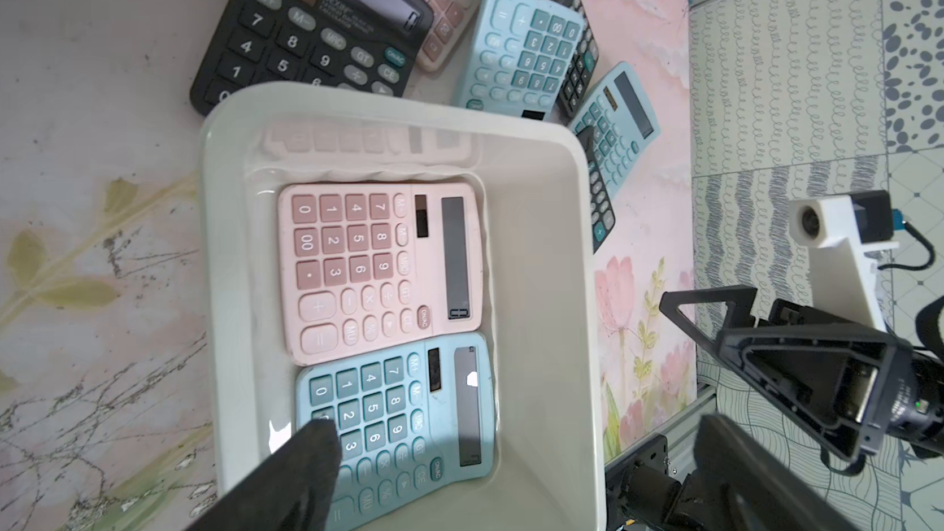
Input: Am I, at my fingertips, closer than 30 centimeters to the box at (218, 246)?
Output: yes
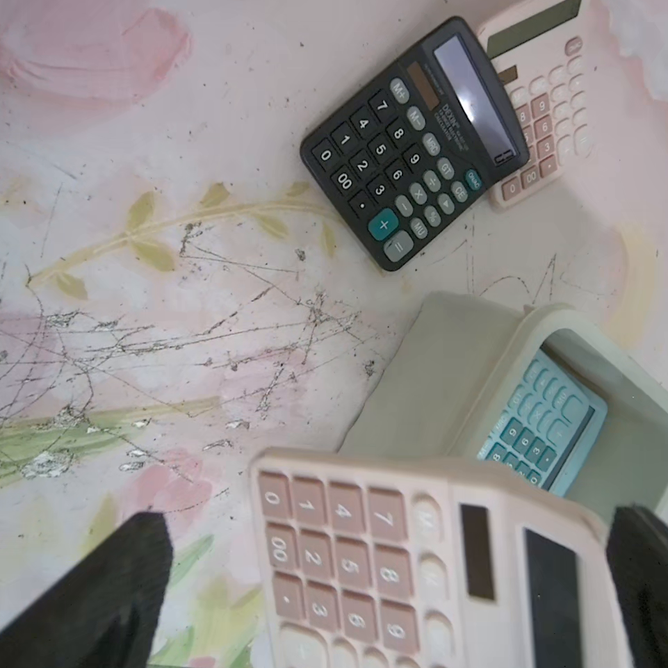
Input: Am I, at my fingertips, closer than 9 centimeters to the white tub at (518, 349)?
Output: no
